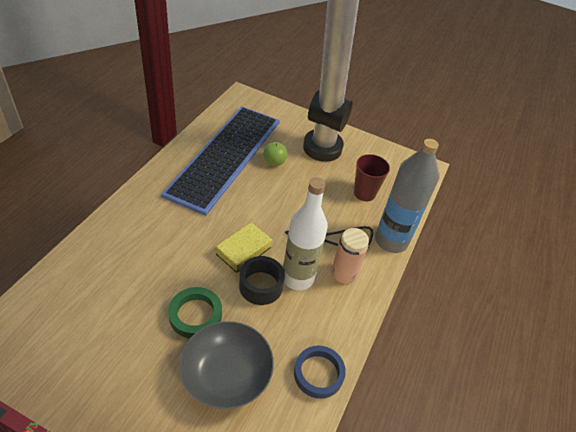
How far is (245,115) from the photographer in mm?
1499

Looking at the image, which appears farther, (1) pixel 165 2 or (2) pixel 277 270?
(1) pixel 165 2

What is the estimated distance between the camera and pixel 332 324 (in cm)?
107.4

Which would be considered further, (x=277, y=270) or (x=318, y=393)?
(x=277, y=270)

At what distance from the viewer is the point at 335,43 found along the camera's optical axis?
1.126 m

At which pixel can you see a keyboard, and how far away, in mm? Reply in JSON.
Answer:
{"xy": [220, 161], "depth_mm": 1354}

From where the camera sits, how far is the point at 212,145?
4.577ft

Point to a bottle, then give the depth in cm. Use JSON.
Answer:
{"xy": [305, 239], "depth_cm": 99.1}

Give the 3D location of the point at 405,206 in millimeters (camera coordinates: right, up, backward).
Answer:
(260, 22, -1105)

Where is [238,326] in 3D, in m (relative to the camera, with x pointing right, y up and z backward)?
(-0.099, -0.222, -1.005)

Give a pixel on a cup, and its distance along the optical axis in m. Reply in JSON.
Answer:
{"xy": [368, 183], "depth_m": 1.273}

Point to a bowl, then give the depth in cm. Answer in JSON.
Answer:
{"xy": [226, 365], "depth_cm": 98.3}

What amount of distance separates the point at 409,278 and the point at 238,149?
1245 mm

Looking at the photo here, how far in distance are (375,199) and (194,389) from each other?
0.689 meters

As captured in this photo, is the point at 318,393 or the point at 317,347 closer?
the point at 318,393

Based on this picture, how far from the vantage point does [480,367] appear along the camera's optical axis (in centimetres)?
204.4

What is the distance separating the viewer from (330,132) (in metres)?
1.372

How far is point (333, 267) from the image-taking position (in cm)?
113.8

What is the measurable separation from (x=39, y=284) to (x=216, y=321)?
1.283 feet

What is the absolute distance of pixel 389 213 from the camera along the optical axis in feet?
3.779

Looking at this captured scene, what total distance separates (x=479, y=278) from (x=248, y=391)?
171.9 cm
